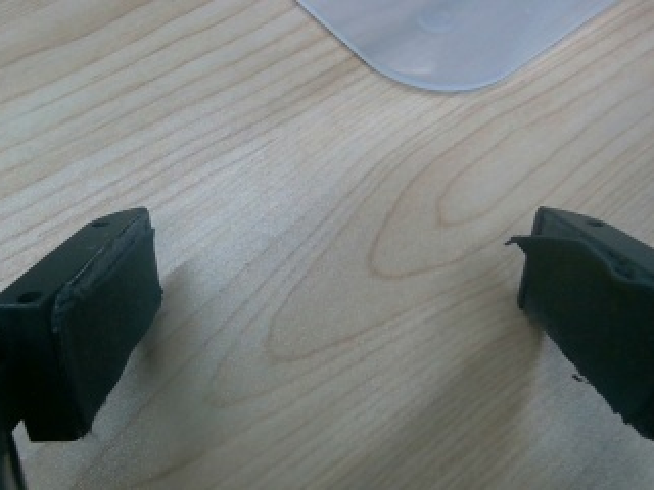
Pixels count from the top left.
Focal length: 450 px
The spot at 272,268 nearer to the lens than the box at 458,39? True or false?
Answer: True
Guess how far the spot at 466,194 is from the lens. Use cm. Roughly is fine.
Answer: 11 cm
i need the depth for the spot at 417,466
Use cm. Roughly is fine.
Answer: 9 cm
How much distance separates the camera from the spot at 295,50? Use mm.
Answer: 131 mm
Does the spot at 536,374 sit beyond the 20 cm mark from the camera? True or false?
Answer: False
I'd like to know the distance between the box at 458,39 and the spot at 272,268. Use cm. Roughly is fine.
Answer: 9 cm
